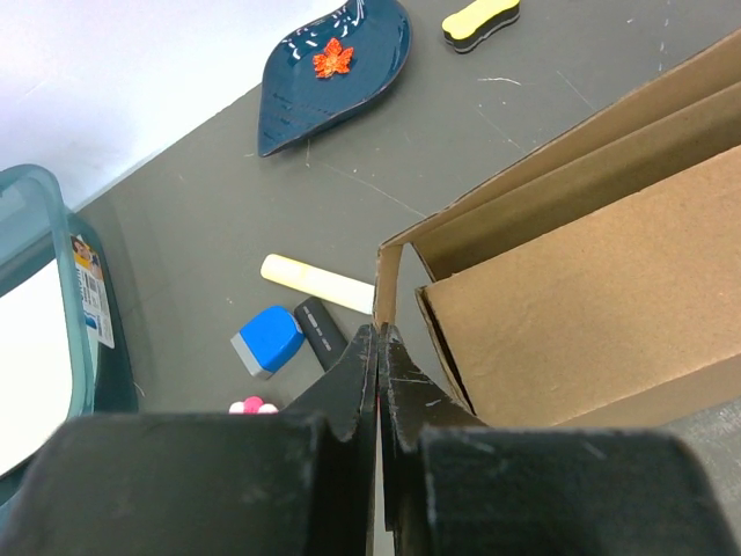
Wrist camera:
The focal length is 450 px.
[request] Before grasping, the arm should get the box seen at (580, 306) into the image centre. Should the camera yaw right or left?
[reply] right
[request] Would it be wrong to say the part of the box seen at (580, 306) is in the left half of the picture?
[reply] yes
